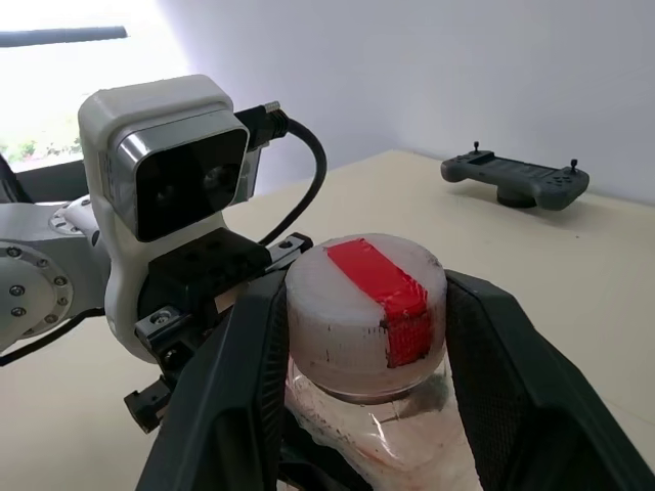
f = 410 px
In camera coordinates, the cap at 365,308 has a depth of 8.1 centimeters.
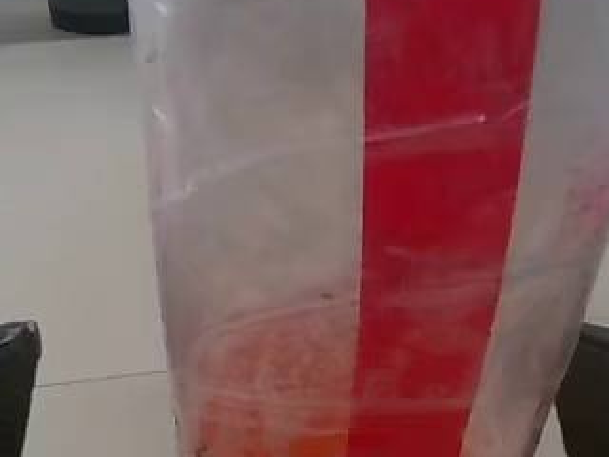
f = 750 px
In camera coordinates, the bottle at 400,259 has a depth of 6.4 centimeters.
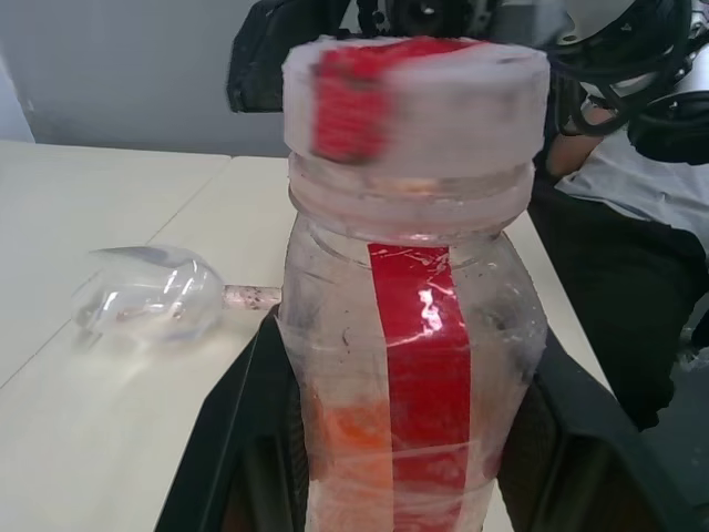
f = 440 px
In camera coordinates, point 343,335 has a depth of 6.1 centimeters.
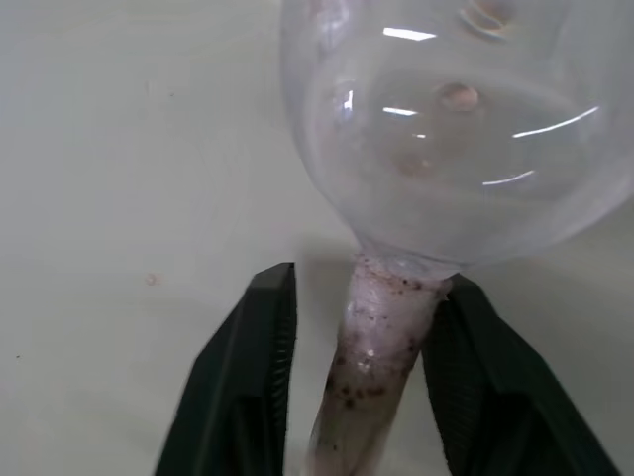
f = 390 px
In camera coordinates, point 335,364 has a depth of 8.0 centimeters.
